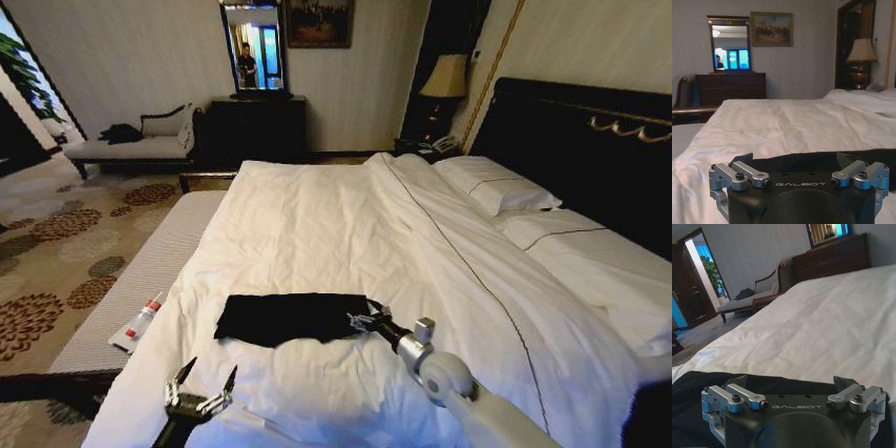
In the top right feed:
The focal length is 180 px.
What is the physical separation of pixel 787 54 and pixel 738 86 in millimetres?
1252

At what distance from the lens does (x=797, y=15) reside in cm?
361.9

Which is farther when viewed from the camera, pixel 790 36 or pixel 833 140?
pixel 790 36

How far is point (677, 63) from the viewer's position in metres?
3.35

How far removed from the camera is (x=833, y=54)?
3.94m

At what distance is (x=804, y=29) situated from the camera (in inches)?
145.68

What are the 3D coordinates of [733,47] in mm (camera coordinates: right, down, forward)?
(-948, -1205, 3474)

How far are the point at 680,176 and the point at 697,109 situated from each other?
1362mm

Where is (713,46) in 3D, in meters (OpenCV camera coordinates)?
(-1.293, -1.202, 3.388)

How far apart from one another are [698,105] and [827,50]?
280.2cm

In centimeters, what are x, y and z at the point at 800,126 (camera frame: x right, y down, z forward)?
(8.2, 7.5, 93.7)

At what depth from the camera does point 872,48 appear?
102.03 inches

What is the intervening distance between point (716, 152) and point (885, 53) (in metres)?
2.67

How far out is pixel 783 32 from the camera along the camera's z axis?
3622 millimetres

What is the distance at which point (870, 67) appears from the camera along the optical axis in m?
2.84

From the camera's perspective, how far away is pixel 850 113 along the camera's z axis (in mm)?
1118

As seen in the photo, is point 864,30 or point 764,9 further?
point 764,9

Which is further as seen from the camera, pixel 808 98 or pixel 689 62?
pixel 808 98

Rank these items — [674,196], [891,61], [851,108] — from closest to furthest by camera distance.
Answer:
[674,196] < [851,108] < [891,61]

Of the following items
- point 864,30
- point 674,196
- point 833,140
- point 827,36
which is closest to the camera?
point 674,196

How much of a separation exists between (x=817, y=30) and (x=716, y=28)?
196.0cm

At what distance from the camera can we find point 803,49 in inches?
148.82

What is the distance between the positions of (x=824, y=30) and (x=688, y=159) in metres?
3.84
